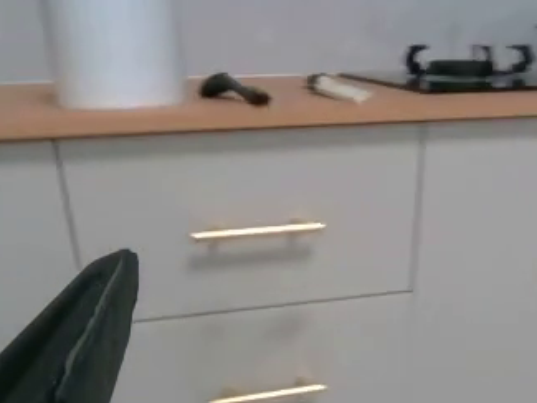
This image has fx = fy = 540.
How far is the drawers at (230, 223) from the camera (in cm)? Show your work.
Physical span ≈ 39.2 cm
Edges: (79, 231), (414, 214)
Span in the image = sqrt((414 - 79)^2 + (231 - 214)^2) = 335 px
Distance from the camera = focal length * physical span / span in the image = 540 * 39.2 / 335 = 63.2 cm
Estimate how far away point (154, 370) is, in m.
0.678
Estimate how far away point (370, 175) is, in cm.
63.8
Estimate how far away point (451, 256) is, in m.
0.721
